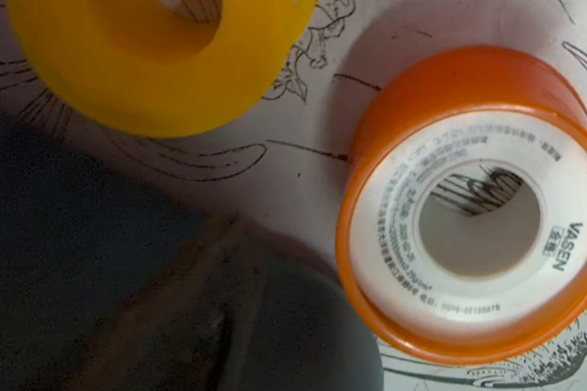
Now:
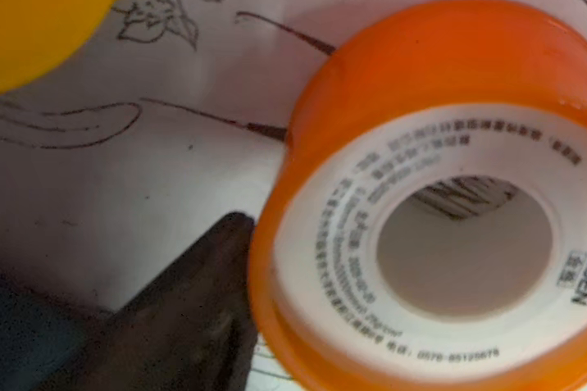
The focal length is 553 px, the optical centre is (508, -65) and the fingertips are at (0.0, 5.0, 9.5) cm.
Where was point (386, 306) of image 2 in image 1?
[422, 265]
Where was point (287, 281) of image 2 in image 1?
[355, 249]
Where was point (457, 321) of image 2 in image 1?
[471, 280]
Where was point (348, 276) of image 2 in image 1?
[398, 239]
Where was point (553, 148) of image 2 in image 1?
[542, 148]
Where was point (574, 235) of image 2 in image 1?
[555, 215]
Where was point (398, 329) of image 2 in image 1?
[429, 284]
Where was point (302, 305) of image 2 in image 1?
[363, 264]
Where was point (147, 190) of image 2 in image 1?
[268, 209]
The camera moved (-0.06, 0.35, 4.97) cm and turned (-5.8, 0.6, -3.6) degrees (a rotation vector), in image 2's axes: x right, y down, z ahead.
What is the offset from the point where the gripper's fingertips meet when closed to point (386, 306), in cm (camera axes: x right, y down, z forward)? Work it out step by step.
Same point in image 1: (422, 265)
Lens distortion: small
With the camera's turn undone = (422, 265) rotated by (5.8, -0.6, 3.6) degrees = (403, 188)
Disparity in y = 188 - 306 = -118 px
Pixels from centre = 188 - (-65) = 253 px
Depth = (focal length × move down - pixels from centre × move ahead) / disparity = (553 × 0.35 - 253 × 4.97) / (-118) = (193.55 - 1257.41) / (-118) = -1063.86 / (-118) = 9.0 cm
Right of the camera ≈ -2.0 cm
Down from the camera ≈ 5.7 cm
Offset = (right, down, depth) - fingertips = (-2.0, 5.7, 9.0) - (0.0, 5.0, 9.5) = (-2.0, 0.7, -0.5) cm
Between the fingers? yes
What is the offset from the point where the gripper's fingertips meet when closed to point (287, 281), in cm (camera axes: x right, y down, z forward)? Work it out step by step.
Same point in image 1: (355, 249)
Lens distortion: small
With the camera's turn undone = (355, 249) rotated by (5.8, -0.6, 3.6) degrees = (340, 170)
Disparity in y = 170 - 281 = -111 px
Pixels from centre = 170 - (-65) = 235 px
Depth = (focal length × move down - pixels from centre × move ahead) / disparity = (553 × 0.35 - 235 × 4.97) / (-111) = (193.55 - 1167.95) / (-111) = -974.4 / (-111) = 8.8 cm
Right of the camera ≈ -3.5 cm
Down from the camera ≈ 5.2 cm
Offset = (right, down, depth) - fingertips = (-3.5, 5.2, 8.8) - (0.0, 5.0, 9.5) = (-3.5, 0.2, -0.7) cm
Between the fingers? maybe
